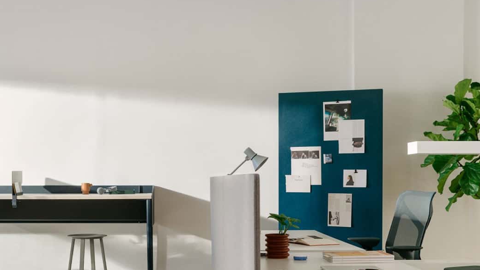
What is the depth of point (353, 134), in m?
5.59
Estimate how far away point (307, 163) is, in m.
5.72
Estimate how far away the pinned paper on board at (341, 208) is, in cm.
565.2
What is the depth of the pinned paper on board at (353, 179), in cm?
561.7
